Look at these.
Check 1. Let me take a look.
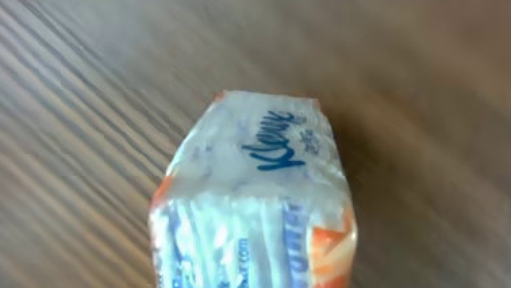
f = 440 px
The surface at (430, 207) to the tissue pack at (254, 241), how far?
0.065 meters.
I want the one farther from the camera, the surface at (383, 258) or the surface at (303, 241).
The surface at (383, 258).
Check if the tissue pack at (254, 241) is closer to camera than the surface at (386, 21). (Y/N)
Y.
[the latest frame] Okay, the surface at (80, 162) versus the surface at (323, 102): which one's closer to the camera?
The surface at (323, 102).
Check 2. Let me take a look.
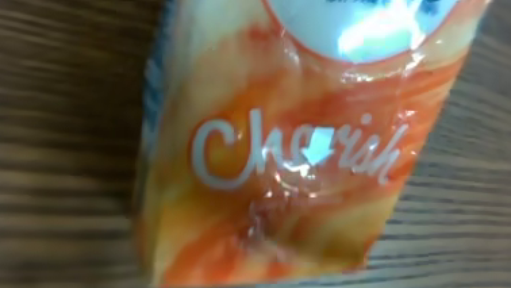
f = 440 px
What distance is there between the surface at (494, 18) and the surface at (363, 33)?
0.064 meters.
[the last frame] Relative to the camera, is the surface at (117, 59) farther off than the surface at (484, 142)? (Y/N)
N.
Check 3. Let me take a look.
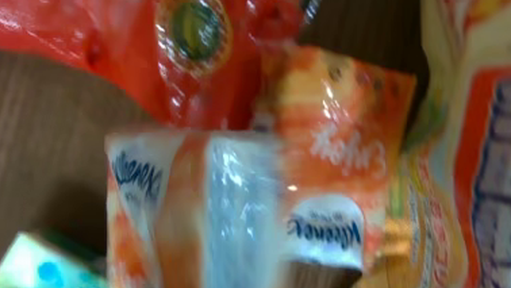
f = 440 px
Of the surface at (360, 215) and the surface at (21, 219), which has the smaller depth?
The surface at (360, 215).
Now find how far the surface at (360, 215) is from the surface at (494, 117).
0.054 meters.
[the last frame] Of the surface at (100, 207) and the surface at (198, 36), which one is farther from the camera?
The surface at (100, 207).
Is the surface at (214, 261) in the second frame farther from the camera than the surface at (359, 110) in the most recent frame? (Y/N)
N.
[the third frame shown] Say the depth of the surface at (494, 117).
0.112 meters.
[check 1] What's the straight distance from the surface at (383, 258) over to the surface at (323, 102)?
0.045 meters.
